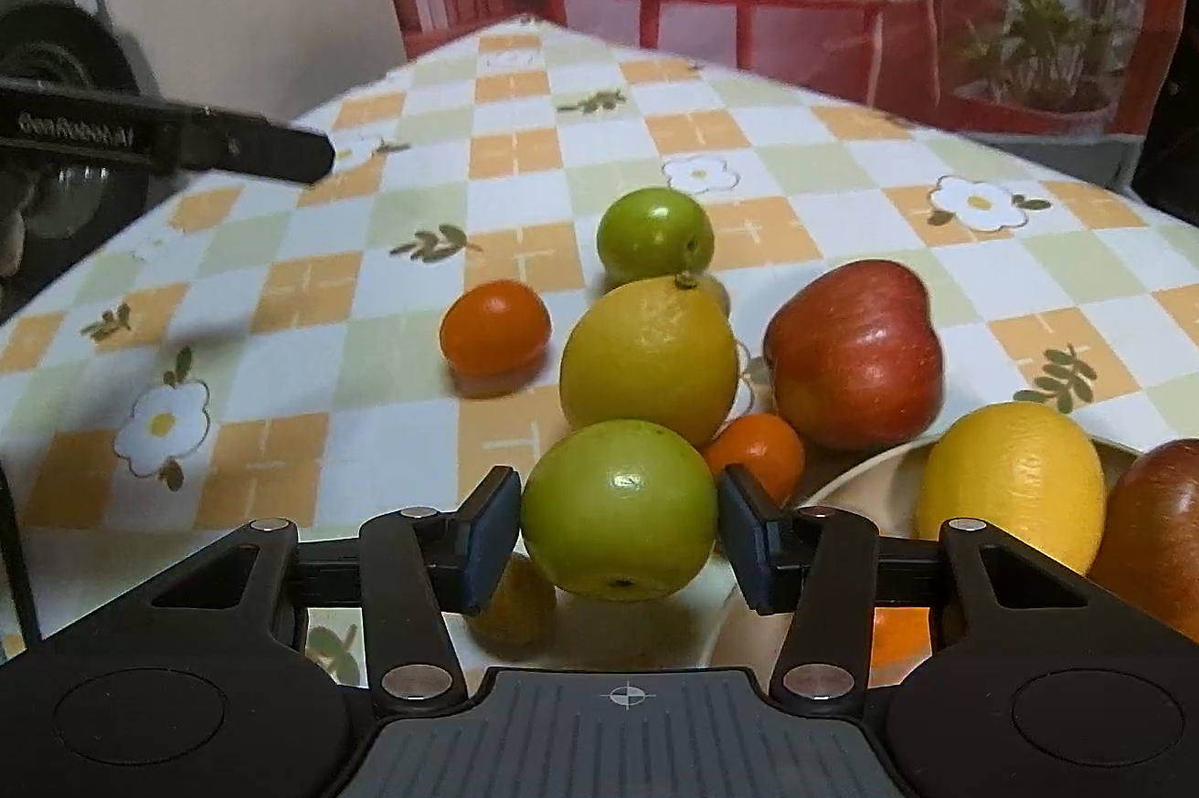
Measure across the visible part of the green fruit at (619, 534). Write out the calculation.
Real size ≈ 3.7 cm
Edge pixels: (619, 420), (619, 602)
Apparent size = 602 - 420 = 182 px
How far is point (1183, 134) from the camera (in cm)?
89.6
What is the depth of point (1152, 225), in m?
0.307
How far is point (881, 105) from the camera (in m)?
0.902
